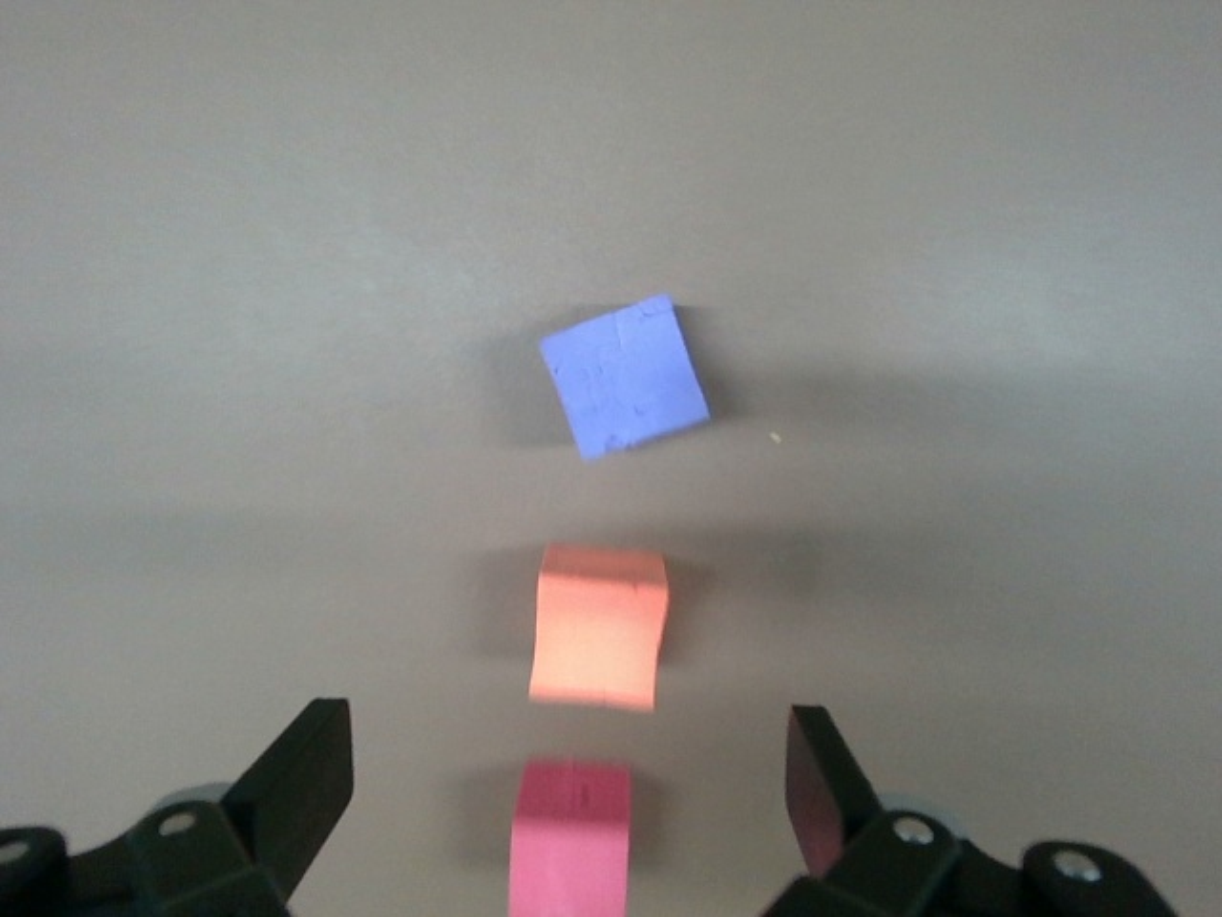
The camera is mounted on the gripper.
Query: Scanning this photo from top to bottom, which of the red-pink cube at <575, 803> or the orange block at <600, 612> do you reach last?
Result: the red-pink cube
Query: If a horizontal line swept down the image from its top edge, which would it touch first, the red-pink cube at <575, 803> or the purple-blue cube at <621, 363>?
Result: the purple-blue cube
